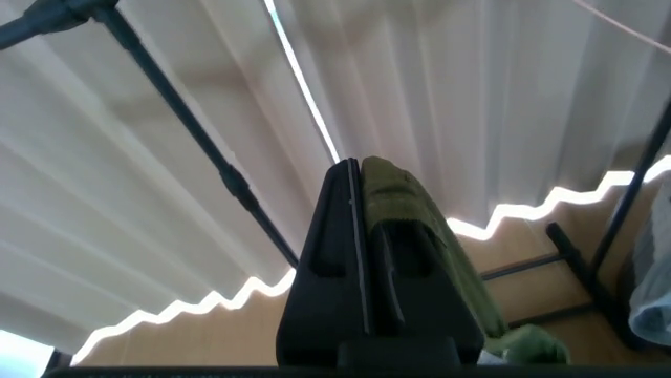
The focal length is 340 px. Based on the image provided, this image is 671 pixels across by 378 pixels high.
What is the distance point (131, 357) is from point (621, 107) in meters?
1.864

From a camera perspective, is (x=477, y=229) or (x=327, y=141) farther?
(x=477, y=229)

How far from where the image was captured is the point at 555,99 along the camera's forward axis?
81.3cm

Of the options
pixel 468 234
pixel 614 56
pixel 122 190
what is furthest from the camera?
pixel 468 234

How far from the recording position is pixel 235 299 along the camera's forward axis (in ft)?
4.655

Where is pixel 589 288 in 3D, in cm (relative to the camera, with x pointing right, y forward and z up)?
(76.9, 100.9, -29.5)

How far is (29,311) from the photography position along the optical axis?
4.112 feet

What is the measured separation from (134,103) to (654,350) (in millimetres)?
1426

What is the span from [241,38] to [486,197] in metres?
0.828

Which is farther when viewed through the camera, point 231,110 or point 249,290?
point 249,290

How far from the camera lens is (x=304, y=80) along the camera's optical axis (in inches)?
30.04

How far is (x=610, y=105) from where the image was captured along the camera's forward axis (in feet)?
2.708

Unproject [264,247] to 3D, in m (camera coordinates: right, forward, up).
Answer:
(-0.229, 1.202, -0.204)

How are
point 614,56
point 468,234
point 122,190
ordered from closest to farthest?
point 614,56 < point 122,190 < point 468,234

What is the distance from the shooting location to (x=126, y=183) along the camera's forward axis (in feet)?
3.162

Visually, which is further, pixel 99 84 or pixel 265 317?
pixel 265 317

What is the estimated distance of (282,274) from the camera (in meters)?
1.332

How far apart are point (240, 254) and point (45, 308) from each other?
2.511ft

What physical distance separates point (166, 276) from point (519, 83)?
1289 millimetres

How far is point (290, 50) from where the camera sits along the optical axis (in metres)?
0.718

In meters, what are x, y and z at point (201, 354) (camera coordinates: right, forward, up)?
(-0.498, 1.331, -0.643)

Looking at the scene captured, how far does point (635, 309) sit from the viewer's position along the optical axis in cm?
67.0

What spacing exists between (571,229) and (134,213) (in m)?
1.399
